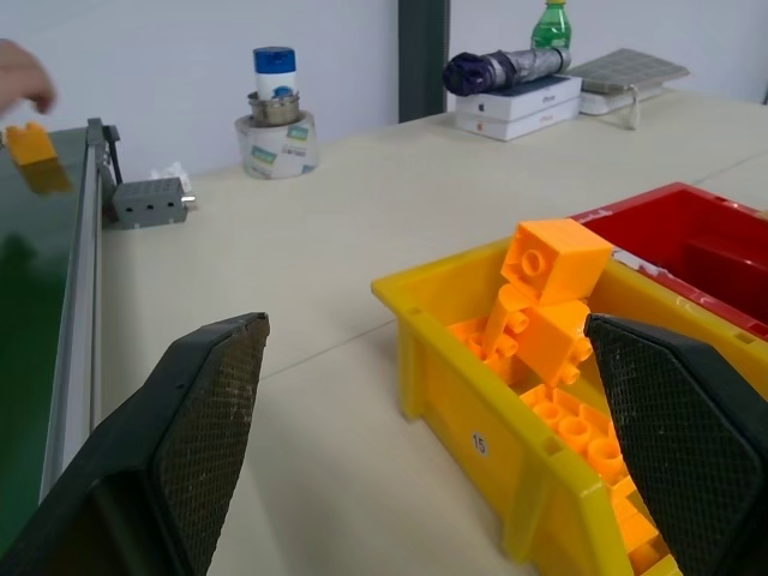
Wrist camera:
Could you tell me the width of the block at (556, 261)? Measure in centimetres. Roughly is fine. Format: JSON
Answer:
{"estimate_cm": 5}
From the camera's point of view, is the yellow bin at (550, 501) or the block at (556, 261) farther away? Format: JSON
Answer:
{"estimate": "block"}
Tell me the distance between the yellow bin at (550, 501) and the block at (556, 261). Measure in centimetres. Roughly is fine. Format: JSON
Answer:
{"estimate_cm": 11}
